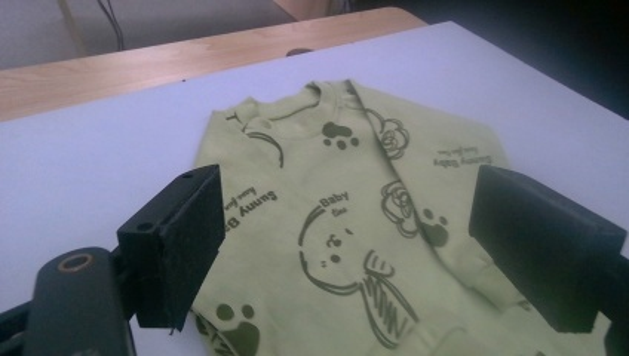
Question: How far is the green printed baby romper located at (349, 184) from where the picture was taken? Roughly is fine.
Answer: About 9 inches

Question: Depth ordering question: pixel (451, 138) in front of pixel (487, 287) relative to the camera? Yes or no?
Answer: No

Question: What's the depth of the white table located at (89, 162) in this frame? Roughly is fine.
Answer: About 8 inches

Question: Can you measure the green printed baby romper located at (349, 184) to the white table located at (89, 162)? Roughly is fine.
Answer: About 7 inches

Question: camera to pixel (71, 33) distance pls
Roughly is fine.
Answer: About 48 inches

